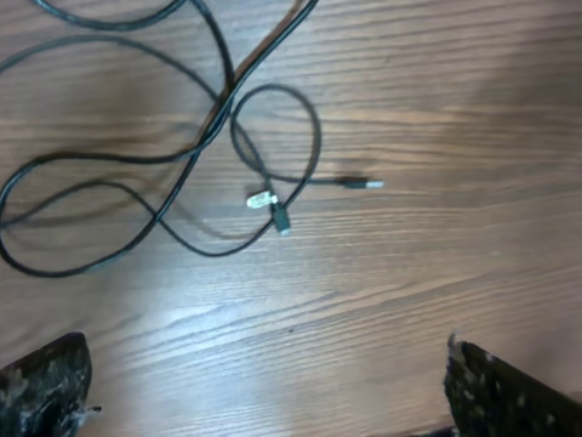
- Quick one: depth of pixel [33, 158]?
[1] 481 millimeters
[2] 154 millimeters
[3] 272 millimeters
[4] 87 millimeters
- [3]
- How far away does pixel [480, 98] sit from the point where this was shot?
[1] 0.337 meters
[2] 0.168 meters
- [1]
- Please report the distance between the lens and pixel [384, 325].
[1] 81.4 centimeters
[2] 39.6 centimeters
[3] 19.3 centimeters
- [2]
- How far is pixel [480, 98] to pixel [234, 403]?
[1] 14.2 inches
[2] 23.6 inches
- [1]
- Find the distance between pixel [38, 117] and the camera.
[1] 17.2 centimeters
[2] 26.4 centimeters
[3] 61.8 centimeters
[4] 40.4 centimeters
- [2]
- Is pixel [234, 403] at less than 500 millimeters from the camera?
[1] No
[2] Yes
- [2]
